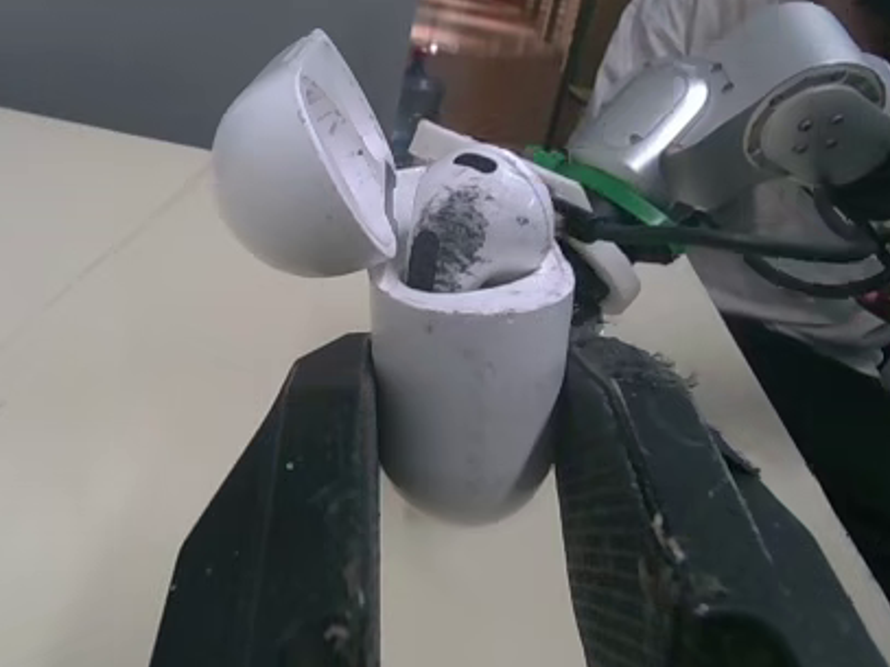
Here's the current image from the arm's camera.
If a text caption were centered exactly between the lid at pixel column 302, row 162 and the earbud at pixel column 484, row 211, on which side of the caption would the lid at pixel column 302, row 162 be: right or left? Answer in JSON.
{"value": "left"}
Scanning the photo from the right edge inward, does the earbud at pixel column 484, row 211 show up earlier than the lid at pixel column 302, row 162? Answer in JSON.
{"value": "yes"}
